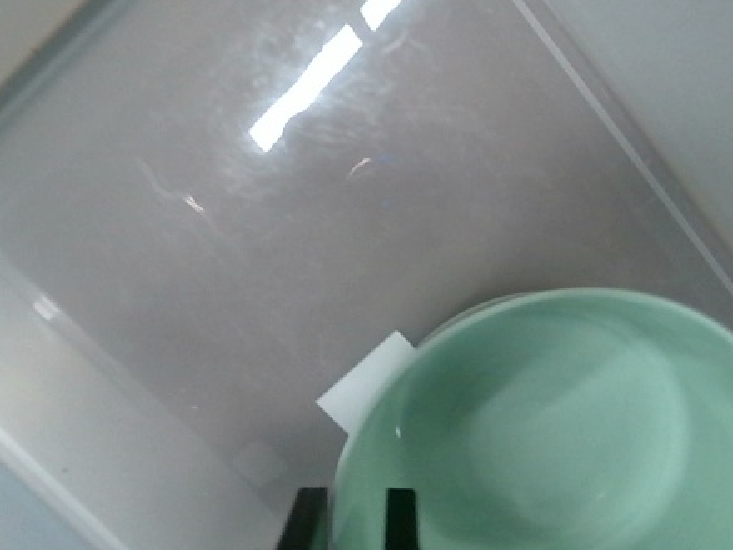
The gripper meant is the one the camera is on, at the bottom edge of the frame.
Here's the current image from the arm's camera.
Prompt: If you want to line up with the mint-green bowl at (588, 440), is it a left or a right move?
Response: Right.

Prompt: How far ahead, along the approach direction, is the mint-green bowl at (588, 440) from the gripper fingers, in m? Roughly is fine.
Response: That'd be 0.04 metres.

